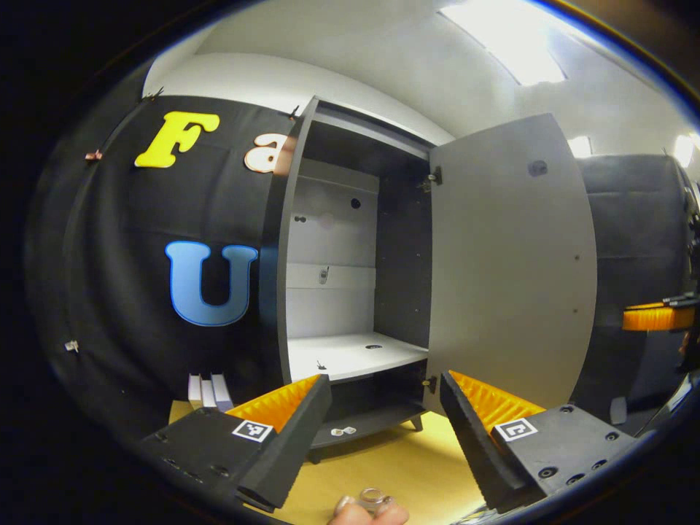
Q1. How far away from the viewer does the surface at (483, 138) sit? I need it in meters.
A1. about 0.41 m

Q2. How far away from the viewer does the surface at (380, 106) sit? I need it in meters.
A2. about 1.47 m

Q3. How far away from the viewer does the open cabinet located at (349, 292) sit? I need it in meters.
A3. about 0.74 m

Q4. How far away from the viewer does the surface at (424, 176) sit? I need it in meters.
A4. about 0.60 m

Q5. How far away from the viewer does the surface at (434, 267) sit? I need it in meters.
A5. about 0.54 m

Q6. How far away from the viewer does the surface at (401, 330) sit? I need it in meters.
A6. about 0.64 m

